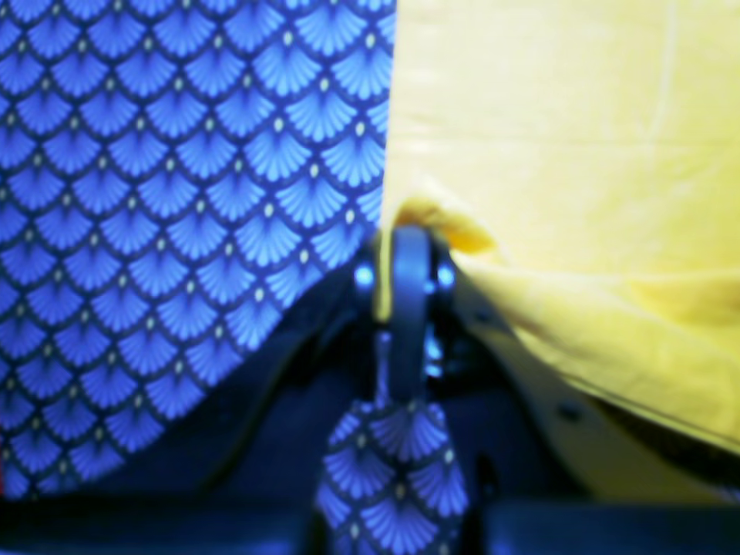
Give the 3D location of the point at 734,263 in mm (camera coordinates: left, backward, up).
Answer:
(-135, -146, 5)

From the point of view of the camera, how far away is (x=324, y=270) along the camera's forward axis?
191mm

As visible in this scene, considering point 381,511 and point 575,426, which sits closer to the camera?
point 575,426

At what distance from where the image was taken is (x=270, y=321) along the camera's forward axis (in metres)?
0.196

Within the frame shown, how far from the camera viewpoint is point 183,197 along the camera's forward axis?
0.684 feet

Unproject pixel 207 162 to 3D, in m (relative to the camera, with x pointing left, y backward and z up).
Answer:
(0.078, -0.206, 0.055)

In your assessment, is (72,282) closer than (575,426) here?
No

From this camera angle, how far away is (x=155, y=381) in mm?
211

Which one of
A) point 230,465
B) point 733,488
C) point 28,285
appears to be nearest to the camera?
point 230,465

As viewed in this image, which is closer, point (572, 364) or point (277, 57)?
point (572, 364)

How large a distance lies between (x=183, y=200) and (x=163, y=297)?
4.8 centimetres

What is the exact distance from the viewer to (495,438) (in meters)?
0.073

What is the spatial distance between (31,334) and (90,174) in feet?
0.296

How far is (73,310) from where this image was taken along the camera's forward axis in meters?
0.222

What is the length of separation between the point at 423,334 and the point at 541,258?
0.089m

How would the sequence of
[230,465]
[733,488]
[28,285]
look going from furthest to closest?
[28,285] > [733,488] > [230,465]

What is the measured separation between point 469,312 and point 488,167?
10.5 cm

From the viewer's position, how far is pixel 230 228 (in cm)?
20.2

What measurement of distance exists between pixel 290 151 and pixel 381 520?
171mm

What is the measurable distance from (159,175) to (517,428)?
0.208 m

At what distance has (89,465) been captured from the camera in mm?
219

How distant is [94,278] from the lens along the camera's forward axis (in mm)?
220

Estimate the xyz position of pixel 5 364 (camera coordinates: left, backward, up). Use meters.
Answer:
(0.195, -0.232, -0.047)
